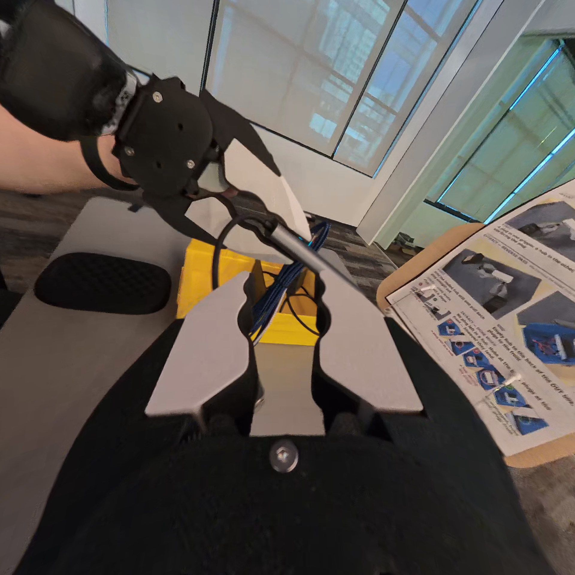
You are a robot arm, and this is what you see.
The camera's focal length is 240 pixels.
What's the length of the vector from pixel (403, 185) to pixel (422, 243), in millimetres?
1705 mm
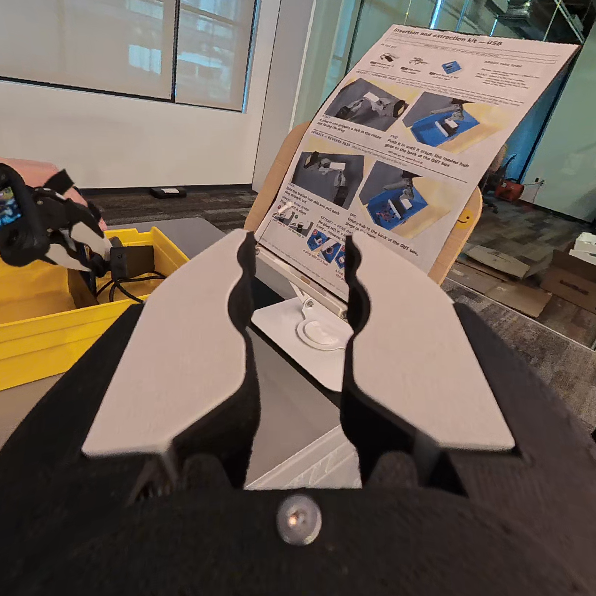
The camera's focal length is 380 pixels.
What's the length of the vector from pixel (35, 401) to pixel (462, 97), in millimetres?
645 mm
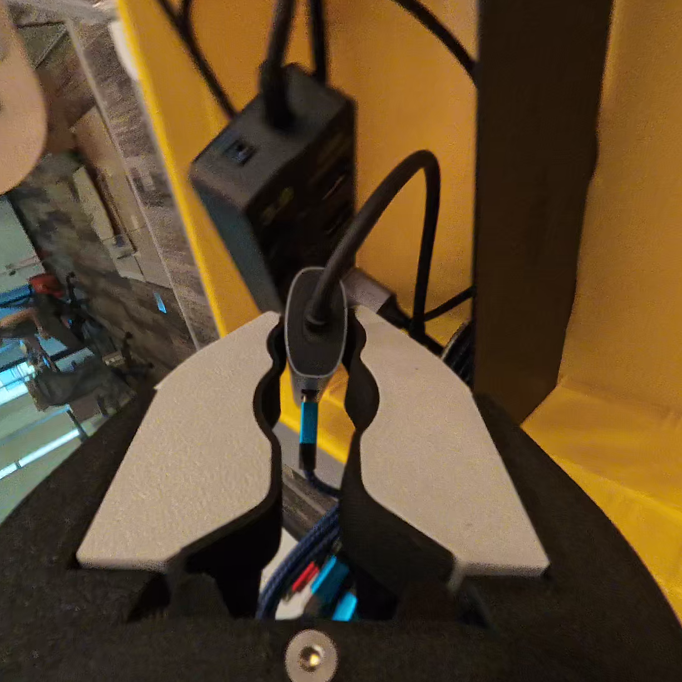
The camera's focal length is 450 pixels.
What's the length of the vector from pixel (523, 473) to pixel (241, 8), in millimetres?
222 mm
